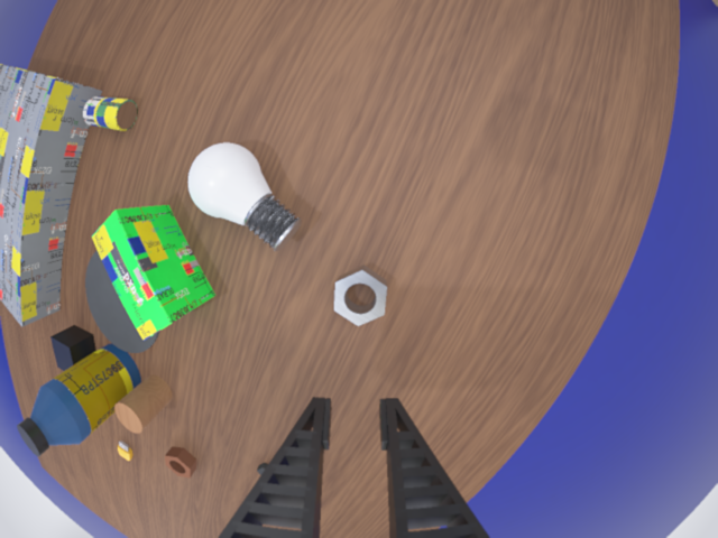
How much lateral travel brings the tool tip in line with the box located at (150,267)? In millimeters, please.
left 128

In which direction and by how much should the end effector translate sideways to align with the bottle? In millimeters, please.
left 224

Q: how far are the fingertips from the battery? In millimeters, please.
264

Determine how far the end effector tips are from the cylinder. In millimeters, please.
224

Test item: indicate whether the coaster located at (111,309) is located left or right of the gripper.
left

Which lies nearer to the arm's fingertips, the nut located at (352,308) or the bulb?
nut

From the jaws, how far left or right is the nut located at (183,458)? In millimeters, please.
left 183

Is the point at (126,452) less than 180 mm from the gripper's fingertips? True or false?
false

